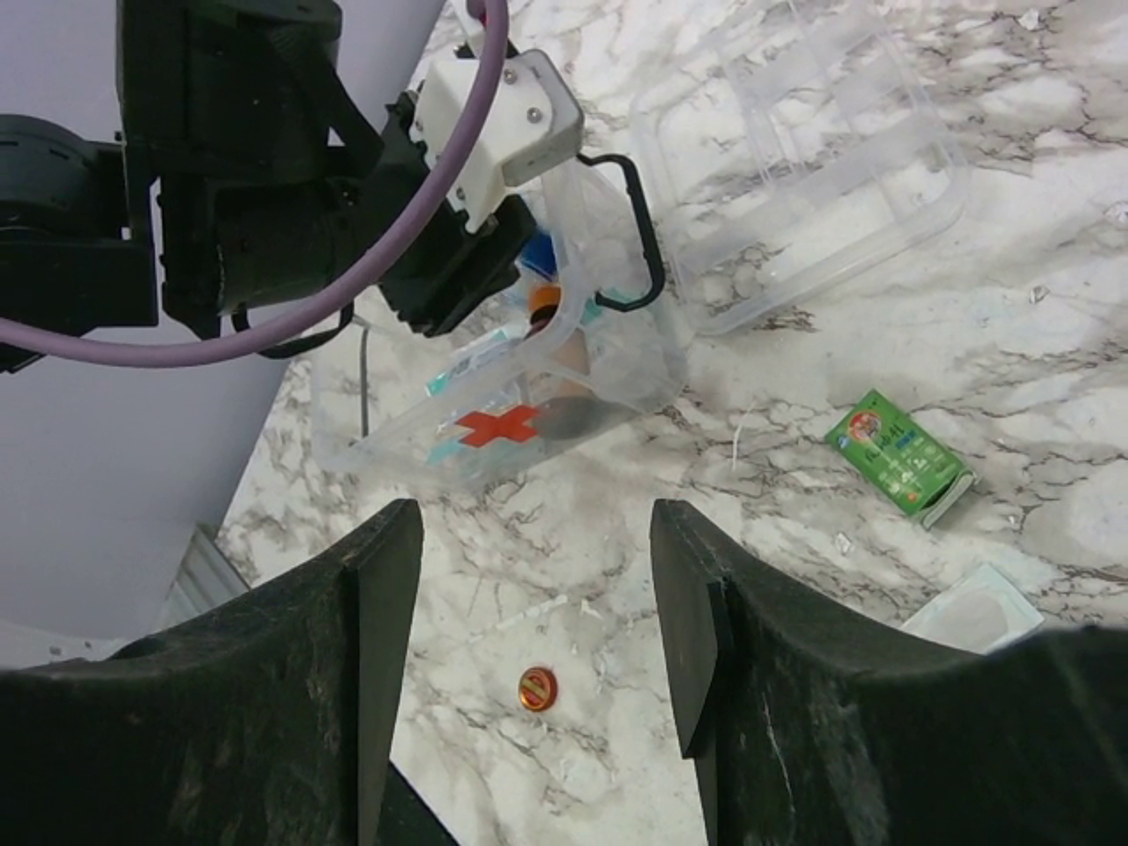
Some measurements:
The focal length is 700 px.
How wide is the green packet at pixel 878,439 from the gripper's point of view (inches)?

1.3 inches.

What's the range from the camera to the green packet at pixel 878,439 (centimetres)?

32.0 centimetres.

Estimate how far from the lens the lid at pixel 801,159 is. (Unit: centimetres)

41.1 centimetres.

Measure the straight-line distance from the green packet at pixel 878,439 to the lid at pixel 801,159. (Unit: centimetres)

18.9 centimetres.

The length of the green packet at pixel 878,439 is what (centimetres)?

6.0 centimetres.

